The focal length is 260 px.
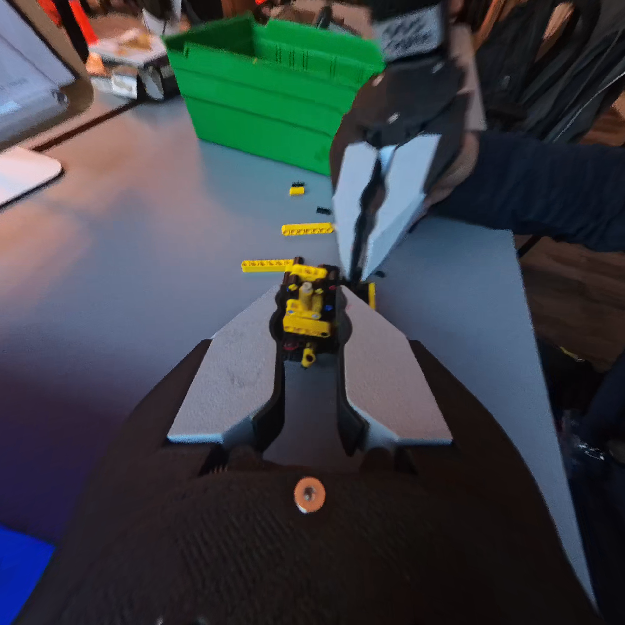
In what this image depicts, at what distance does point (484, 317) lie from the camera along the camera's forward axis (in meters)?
0.241

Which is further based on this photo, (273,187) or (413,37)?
(273,187)

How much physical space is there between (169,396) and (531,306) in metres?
1.641

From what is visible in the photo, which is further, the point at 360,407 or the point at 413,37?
the point at 413,37

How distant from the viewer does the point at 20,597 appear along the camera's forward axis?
11.5 centimetres

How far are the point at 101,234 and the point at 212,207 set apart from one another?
0.109 metres

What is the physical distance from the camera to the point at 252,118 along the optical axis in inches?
12.79

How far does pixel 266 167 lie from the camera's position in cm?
35.4

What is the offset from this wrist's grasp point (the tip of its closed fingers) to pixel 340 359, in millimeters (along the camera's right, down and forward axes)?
(10, 31, -66)

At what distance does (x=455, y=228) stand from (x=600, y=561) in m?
0.357

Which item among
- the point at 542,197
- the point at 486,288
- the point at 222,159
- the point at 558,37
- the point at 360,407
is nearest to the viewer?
the point at 360,407

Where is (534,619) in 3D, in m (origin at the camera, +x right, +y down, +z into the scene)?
(0.031, 0.043, 0.037)

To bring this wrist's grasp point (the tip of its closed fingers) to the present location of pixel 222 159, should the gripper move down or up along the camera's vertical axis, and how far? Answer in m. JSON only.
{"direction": "up", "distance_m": 0.191}

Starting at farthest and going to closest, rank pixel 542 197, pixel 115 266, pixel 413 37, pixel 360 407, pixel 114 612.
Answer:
pixel 542 197
pixel 115 266
pixel 413 37
pixel 360 407
pixel 114 612

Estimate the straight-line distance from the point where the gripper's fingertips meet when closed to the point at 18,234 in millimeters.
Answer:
296

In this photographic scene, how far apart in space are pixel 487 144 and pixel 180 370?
365 mm

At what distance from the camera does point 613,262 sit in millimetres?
1526

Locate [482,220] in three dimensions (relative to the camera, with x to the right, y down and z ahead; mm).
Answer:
(211, -114, 326)

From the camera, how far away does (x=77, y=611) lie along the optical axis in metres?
0.038

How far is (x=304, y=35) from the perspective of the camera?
0.398m

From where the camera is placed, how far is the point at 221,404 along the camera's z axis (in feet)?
0.233

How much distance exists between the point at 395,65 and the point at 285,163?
0.660 feet

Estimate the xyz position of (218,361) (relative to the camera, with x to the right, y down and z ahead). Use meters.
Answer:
(-0.030, 0.016, 0.085)

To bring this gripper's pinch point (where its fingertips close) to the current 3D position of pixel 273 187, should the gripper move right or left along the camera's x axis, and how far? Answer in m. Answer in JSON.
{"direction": "left", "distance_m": 0.049}

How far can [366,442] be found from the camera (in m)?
0.070

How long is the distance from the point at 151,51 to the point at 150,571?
2.074 ft

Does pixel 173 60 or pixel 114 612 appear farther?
pixel 173 60
